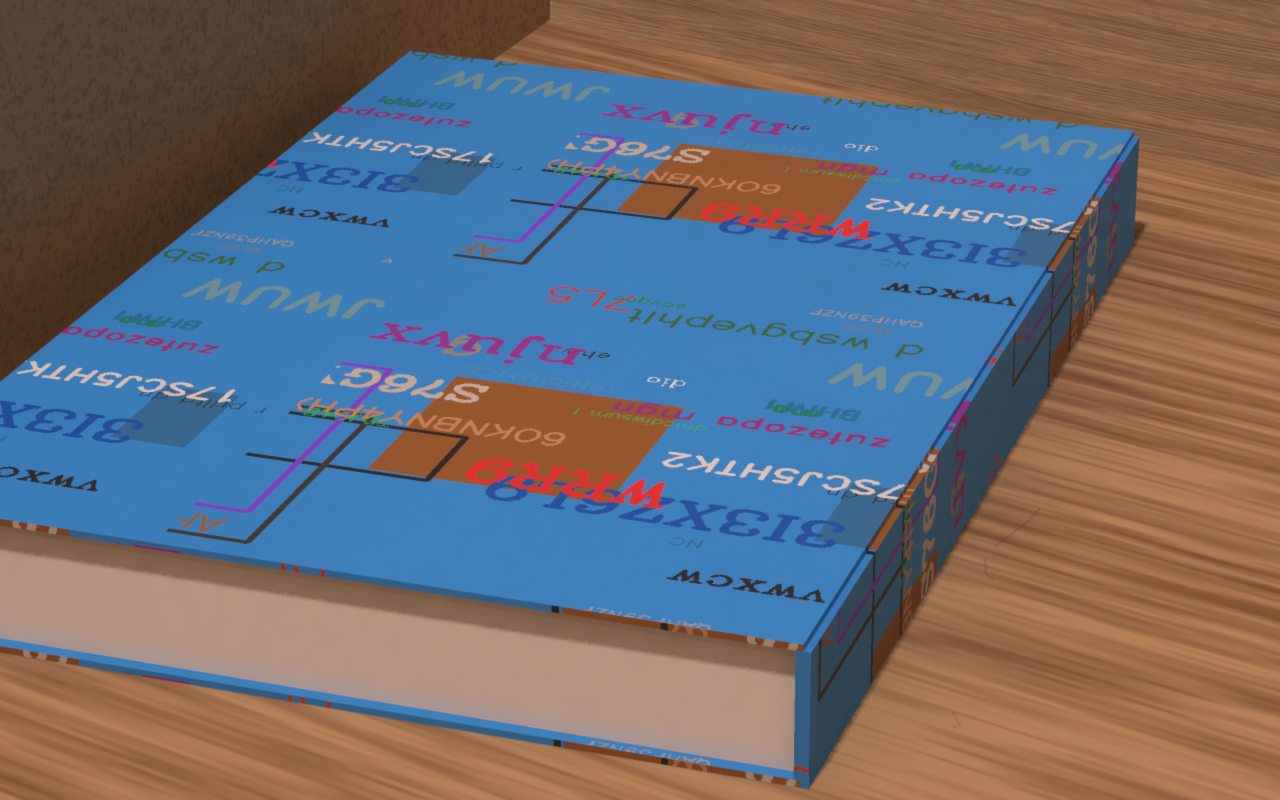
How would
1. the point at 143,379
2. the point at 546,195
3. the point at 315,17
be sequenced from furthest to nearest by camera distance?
the point at 315,17 → the point at 546,195 → the point at 143,379

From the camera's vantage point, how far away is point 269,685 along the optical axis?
48.1cm

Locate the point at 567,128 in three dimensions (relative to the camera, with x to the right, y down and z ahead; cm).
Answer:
(-1.2, -4.6, 62.0)

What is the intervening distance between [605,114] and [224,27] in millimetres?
67

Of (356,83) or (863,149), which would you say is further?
(356,83)

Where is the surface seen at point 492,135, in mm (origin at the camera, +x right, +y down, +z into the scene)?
(-25, -45, 617)

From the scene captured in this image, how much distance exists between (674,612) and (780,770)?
2.4cm

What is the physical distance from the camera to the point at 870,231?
1.890 feet

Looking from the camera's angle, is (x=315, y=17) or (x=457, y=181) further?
(x=315, y=17)

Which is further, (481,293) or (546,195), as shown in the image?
(546,195)

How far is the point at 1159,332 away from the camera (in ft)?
1.937

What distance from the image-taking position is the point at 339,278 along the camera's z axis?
55.9cm

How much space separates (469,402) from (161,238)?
0.106 meters

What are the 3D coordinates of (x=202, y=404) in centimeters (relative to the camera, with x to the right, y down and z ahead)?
(-6.2, 0.1, 51.7)

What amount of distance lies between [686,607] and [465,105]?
0.191 m

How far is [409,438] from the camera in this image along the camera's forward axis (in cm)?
50.6

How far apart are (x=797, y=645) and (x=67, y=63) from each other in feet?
0.588

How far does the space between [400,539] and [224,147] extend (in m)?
0.159

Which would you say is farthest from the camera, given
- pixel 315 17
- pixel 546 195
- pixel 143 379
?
pixel 315 17

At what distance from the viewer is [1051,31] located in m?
2.671

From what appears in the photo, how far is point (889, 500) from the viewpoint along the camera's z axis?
1.599 ft

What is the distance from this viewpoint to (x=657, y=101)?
632 mm

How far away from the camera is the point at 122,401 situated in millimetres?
518
